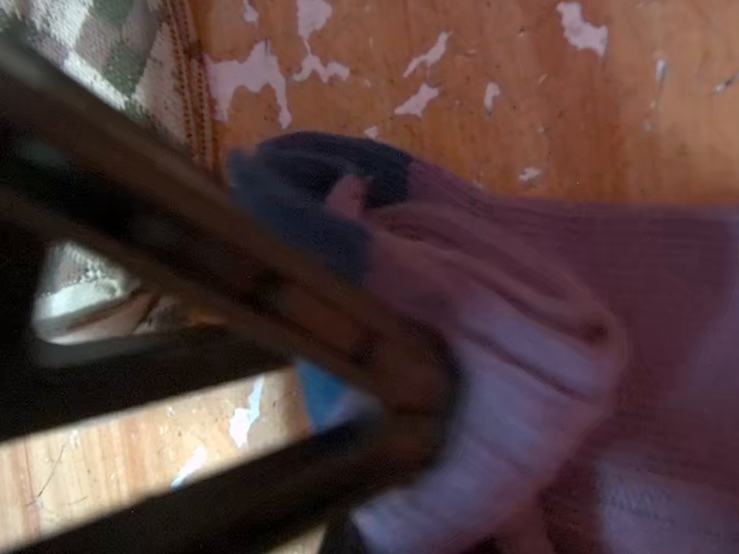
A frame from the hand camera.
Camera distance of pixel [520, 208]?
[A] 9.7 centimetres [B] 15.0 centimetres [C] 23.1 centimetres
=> A
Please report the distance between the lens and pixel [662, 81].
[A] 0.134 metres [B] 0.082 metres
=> B
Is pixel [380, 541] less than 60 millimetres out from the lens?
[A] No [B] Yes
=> A
